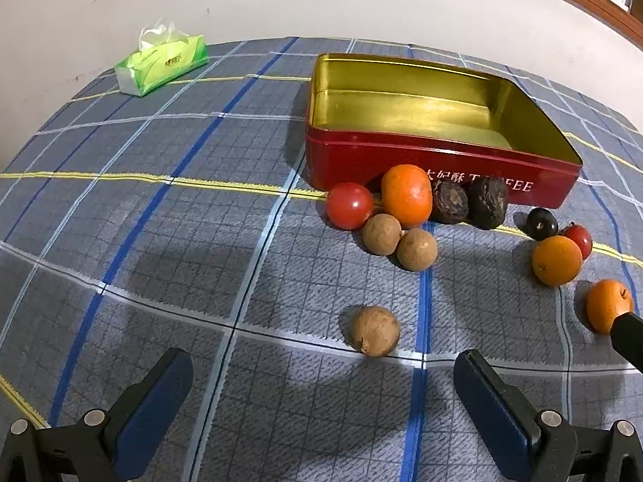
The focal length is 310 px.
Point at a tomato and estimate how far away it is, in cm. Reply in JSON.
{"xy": [350, 203], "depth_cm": 18.9}
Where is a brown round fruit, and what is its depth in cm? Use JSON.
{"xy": [376, 329], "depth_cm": 14.5}
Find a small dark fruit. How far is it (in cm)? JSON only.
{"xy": [542, 226], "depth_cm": 19.1}
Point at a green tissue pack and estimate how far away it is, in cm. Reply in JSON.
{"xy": [167, 52], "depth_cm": 34.6}
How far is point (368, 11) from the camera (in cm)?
51.9
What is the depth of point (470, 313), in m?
0.169
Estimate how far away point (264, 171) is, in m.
0.242
